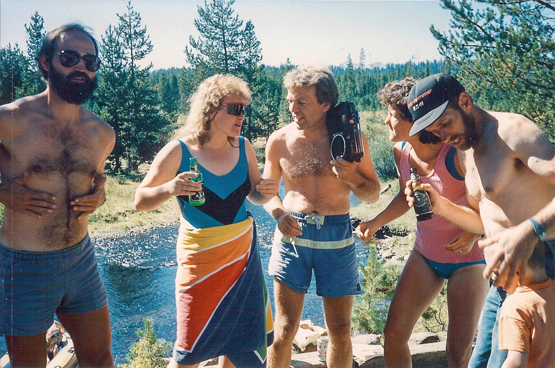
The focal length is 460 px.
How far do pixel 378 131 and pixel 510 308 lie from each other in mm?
21459

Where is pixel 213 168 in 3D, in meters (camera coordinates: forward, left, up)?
(2.70, 0.38, 0.09)

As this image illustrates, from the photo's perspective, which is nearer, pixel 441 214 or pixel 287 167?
pixel 441 214

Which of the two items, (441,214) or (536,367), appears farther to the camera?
(441,214)

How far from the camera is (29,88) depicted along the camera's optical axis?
5.13 meters

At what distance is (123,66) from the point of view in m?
10.9

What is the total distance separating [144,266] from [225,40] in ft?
19.1

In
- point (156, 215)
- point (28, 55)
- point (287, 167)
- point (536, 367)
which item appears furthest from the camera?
point (156, 215)

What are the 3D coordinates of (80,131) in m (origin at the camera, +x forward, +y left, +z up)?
(2.61, 1.12, 0.30)

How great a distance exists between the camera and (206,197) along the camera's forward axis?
2658 millimetres

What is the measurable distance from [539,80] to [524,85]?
0.25 m

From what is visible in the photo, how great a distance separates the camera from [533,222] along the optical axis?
1.98 meters

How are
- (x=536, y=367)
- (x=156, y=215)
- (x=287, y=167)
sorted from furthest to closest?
1. (x=156, y=215)
2. (x=287, y=167)
3. (x=536, y=367)

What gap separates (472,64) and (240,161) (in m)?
7.43

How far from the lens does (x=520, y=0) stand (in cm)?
755

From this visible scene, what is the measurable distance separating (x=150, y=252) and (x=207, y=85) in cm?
1000

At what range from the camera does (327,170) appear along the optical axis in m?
3.14

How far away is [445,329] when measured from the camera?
18.0 feet

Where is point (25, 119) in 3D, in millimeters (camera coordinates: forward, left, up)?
(2393, 1322, 336)

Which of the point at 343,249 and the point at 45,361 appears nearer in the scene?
the point at 45,361

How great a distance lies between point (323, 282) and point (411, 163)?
3.18ft

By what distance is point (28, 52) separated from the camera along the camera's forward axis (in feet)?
13.6

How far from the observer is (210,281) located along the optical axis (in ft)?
8.66
